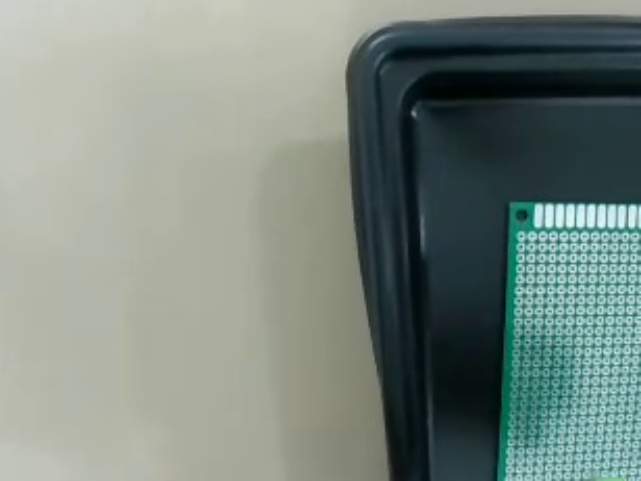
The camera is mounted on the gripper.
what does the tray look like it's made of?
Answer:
black plastic, by the look of it
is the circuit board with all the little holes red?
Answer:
no, the board with the holes is green.
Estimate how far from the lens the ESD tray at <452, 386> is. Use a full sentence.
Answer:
From where the picture was taken, the ESD tray at <452, 386> is about 17.2 cm away.
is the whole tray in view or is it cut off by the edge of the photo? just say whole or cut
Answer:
cut
